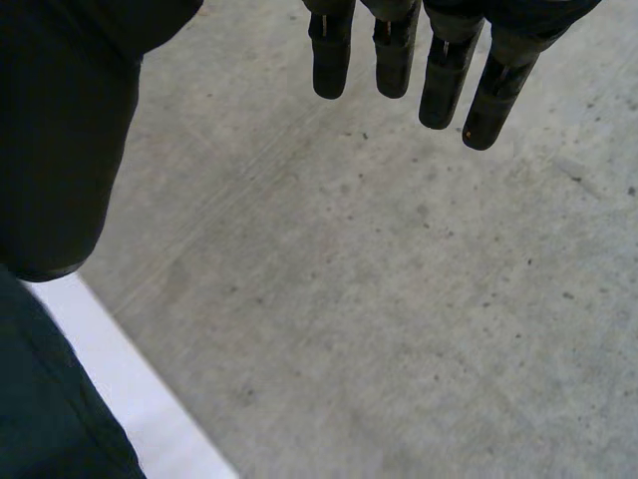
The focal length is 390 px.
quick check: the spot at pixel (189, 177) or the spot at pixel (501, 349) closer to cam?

The spot at pixel (501, 349) is nearer the lens.

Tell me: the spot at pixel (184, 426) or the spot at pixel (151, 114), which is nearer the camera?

It's the spot at pixel (184, 426).

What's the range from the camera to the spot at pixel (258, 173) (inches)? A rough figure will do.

It's 22in away.

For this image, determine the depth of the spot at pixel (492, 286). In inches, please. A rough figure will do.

It's about 19in away.

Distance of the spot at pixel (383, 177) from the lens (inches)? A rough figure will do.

I'd estimate 21in.

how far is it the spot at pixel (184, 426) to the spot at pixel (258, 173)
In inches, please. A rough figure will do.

Looks like 13in.

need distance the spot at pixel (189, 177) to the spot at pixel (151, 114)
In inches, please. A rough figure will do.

The distance is about 5in.

